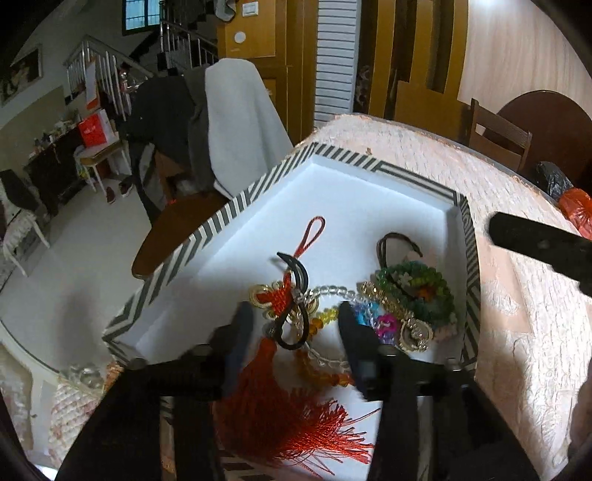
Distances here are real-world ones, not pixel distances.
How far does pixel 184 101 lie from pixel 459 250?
0.850m

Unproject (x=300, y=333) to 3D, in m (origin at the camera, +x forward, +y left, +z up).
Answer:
(0.152, -0.003, -0.059)

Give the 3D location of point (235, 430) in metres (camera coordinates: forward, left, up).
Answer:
(0.100, 0.036, -0.107)

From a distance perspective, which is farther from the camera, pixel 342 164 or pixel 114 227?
pixel 114 227

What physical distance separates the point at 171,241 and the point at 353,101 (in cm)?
111.2

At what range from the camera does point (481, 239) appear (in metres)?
0.227

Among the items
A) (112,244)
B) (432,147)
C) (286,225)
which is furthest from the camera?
(112,244)

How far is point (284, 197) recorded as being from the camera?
0.848ft

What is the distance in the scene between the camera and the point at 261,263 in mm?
194

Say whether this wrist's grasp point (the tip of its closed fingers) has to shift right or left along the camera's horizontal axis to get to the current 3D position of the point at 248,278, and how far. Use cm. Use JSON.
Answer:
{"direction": "left", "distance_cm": 3.8}

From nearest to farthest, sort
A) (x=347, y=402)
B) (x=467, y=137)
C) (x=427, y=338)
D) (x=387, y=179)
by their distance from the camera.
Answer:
(x=347, y=402) < (x=427, y=338) < (x=387, y=179) < (x=467, y=137)

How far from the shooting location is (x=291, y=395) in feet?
0.402

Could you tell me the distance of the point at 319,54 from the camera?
793mm

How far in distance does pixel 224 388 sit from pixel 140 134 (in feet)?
2.808

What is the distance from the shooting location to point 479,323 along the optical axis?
0.117 m

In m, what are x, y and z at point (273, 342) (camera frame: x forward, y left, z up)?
(0.146, 0.015, -0.064)

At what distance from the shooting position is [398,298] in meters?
0.168

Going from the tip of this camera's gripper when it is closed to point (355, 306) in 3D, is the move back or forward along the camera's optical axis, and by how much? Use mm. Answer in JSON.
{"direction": "forward", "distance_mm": 34}

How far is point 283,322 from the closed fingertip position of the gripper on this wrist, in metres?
0.033

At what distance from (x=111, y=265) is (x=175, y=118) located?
1096 millimetres

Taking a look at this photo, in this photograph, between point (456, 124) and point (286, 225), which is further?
point (456, 124)

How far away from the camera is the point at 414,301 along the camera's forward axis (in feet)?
0.533

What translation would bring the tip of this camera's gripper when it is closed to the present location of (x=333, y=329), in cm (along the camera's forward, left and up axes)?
(2.5, -2.8, -2.3)

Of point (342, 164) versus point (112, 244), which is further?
point (112, 244)

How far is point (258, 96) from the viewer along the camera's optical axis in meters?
0.666

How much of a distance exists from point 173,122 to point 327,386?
0.856 meters

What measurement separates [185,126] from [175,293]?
0.728 meters
